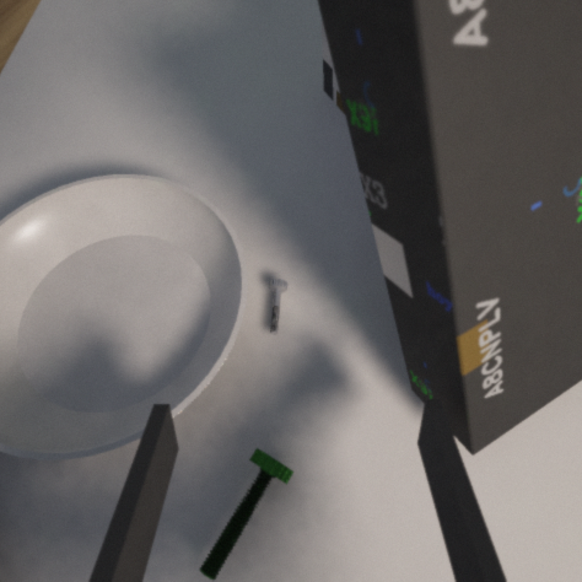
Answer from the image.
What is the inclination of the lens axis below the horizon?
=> about 63°
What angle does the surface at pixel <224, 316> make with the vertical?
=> about 46°
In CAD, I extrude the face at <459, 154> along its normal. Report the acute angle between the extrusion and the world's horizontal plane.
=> about 28°
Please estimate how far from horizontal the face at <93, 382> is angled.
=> about 0°
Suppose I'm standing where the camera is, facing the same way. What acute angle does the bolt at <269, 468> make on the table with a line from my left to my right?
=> about 58°
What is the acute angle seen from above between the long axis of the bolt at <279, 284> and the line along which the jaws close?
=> about 86°
